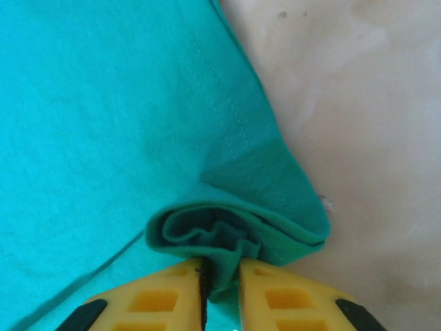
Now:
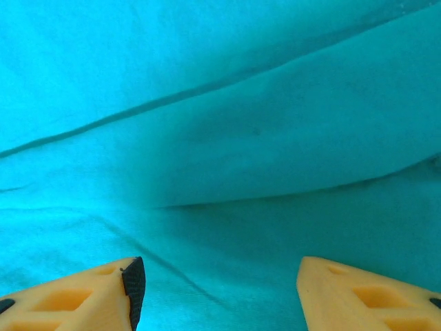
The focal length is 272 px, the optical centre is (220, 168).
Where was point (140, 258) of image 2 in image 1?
on the gripper
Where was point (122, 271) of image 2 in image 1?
on the gripper
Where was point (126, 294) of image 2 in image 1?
on the gripper
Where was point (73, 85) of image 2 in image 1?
out of view
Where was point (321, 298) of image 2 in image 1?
on the gripper
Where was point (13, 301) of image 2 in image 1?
on the gripper
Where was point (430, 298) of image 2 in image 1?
on the gripper
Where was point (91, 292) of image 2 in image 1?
on the gripper
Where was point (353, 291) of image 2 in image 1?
on the gripper
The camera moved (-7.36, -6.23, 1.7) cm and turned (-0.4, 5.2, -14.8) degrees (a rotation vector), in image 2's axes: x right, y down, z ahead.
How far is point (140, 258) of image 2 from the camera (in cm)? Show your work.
Match in image 1: it moves with the camera, so can't triangulate
Depth ≈ 9.1 cm
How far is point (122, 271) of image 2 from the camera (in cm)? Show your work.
Match in image 1: it moves with the camera, so can't triangulate
Depth ≈ 7.9 cm
